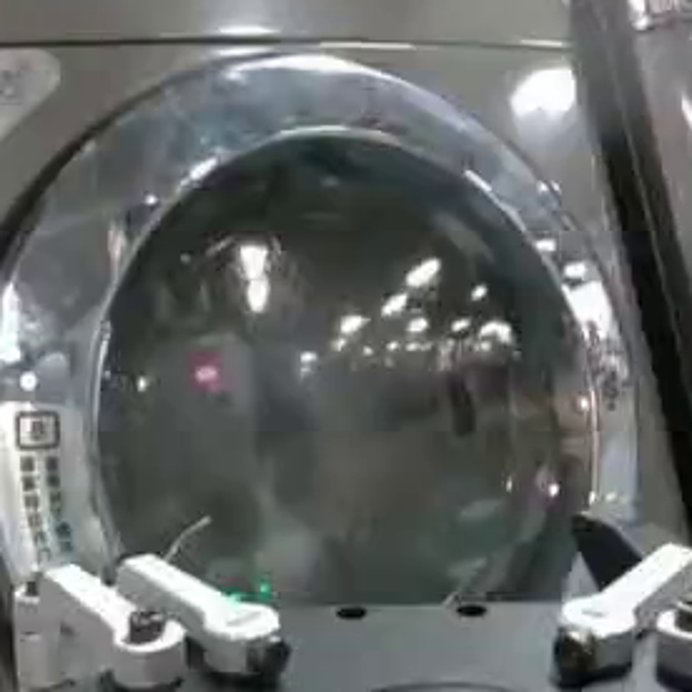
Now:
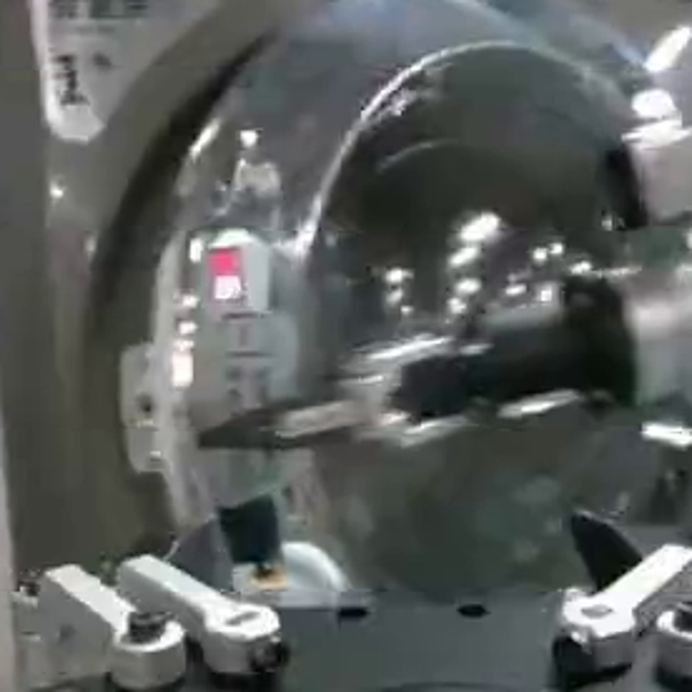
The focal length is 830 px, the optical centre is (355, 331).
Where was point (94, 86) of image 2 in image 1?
out of view
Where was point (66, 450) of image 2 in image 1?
out of view
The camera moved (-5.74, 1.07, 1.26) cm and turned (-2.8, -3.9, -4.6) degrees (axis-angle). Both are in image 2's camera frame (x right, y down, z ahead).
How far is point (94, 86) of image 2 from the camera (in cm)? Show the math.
Match in image 1: out of view, so can't triangulate
Depth by eye: about 53.4 cm
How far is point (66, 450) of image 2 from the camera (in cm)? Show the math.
Match in image 1: out of view, so can't triangulate
Depth by eye: about 51.5 cm
